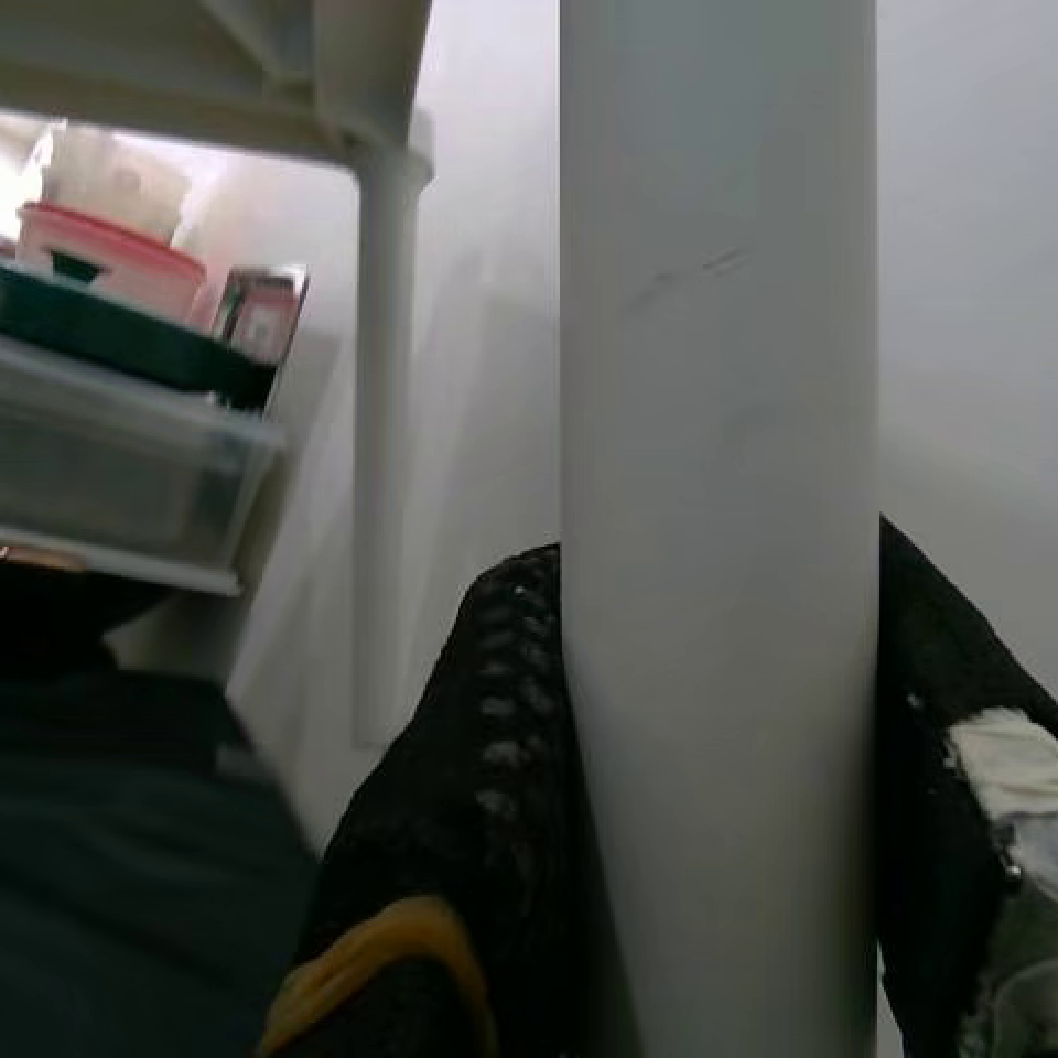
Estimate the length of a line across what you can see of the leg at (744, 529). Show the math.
True size ≈ 2.5 cm
Edges: (563, 529), (878, 529)
Apparent size = 878 - 563 = 315 px
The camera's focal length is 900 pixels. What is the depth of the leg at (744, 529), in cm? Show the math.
Distance from the camera = focal length × true size / apparent size = 900 × 2.5 / 315 = 7.1 cm
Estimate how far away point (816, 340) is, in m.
0.069
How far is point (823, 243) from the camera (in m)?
0.069
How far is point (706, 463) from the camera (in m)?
0.068
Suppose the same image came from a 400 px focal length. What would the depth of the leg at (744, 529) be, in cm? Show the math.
Distance from the camera = focal length × true size / apparent size = 400 × 2.5 / 315 = 3.2 cm
